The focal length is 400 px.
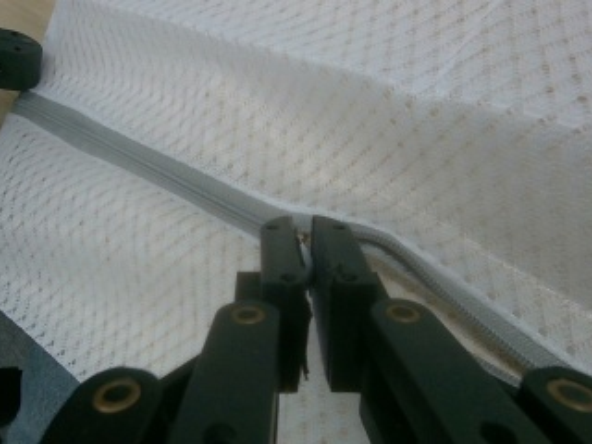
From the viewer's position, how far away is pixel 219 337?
0.206 feet

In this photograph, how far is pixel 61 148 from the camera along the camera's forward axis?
0.608ft

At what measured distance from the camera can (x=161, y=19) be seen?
170 millimetres

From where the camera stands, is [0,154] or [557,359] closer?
[557,359]

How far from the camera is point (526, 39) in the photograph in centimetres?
12.6

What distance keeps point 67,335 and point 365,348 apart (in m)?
0.141

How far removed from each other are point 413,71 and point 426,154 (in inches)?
1.13

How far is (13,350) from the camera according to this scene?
1.086m

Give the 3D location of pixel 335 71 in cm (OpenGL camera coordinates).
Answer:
(1.4, 5.3, -14.2)

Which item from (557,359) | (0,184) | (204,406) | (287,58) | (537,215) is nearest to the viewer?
(204,406)

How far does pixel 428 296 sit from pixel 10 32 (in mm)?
216

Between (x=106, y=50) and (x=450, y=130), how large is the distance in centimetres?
15.8

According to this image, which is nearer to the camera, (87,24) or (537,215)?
(537,215)

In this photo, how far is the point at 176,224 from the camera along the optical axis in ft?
0.503

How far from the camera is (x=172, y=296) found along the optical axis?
5.77 inches

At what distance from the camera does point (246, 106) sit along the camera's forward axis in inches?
6.14

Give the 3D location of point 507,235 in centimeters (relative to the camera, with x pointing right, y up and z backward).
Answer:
(6.2, -0.4, -12.4)
